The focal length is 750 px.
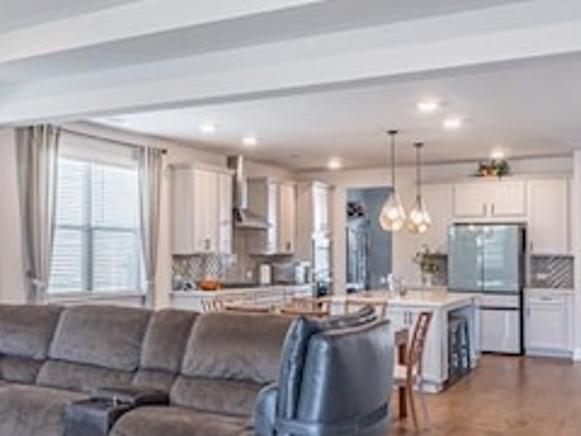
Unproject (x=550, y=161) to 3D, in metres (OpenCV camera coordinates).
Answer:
(3.26, -0.68, 10.31)

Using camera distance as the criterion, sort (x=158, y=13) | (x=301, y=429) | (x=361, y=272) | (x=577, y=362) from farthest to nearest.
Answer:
1. (x=361, y=272)
2. (x=577, y=362)
3. (x=158, y=13)
4. (x=301, y=429)

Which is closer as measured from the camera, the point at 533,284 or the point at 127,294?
the point at 127,294

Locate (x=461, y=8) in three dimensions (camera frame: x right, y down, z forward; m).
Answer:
(0.87, -1.09, 4.25)

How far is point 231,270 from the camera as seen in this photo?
9.66 meters

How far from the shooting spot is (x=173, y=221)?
8532mm

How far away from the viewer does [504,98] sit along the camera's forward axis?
6.72 meters

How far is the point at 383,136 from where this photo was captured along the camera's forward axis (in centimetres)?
857

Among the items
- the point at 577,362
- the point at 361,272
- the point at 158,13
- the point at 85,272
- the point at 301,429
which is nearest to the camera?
the point at 301,429

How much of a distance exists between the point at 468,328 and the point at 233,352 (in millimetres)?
5095

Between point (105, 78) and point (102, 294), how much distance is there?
274 centimetres

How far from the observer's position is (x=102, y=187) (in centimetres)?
753

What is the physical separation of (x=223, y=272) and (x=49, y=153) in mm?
3513

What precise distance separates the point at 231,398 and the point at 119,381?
828mm

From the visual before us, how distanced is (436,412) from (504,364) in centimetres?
315

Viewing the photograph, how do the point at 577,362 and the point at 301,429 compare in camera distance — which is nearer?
the point at 301,429

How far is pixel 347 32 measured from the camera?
459cm

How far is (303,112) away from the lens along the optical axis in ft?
23.4

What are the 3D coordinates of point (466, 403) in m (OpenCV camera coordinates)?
(1.51, 1.65, 6.76)

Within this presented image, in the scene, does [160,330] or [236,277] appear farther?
[236,277]

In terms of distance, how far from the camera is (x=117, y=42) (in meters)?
4.61

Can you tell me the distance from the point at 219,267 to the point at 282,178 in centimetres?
198

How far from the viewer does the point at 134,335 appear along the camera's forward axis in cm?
461
